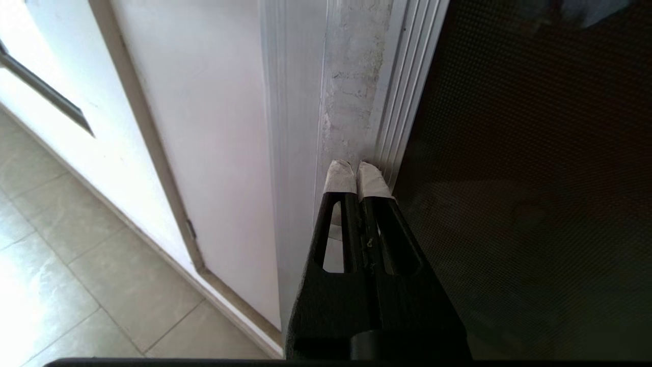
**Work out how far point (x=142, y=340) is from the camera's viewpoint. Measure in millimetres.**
1273 millimetres, roughly.

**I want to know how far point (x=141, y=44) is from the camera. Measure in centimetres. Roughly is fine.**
63 centimetres.

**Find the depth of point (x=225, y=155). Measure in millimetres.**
Roughly 662 millimetres from the viewpoint.

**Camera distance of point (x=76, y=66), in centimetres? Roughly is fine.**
Somewhere near 82 centimetres.

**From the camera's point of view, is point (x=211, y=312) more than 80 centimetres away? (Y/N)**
Y

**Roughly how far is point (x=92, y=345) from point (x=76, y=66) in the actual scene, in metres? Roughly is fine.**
Roughly 1.04 metres.

